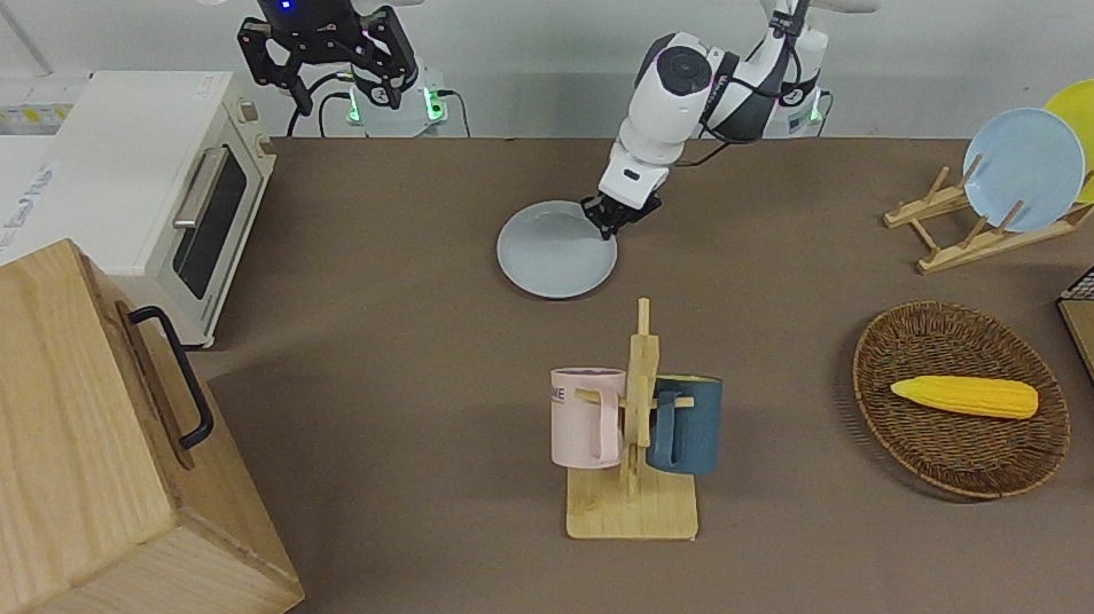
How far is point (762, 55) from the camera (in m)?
0.90
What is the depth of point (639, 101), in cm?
86.0
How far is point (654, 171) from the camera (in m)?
0.93
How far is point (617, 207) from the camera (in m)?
1.03
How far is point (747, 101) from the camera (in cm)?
89.8
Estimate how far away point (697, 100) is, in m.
0.84
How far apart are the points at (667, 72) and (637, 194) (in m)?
0.16
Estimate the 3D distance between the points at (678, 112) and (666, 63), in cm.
5.9
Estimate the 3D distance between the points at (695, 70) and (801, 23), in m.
0.16
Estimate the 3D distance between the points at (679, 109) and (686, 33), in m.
0.14
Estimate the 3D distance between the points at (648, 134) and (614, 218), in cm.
20.5
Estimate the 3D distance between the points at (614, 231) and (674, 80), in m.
0.33
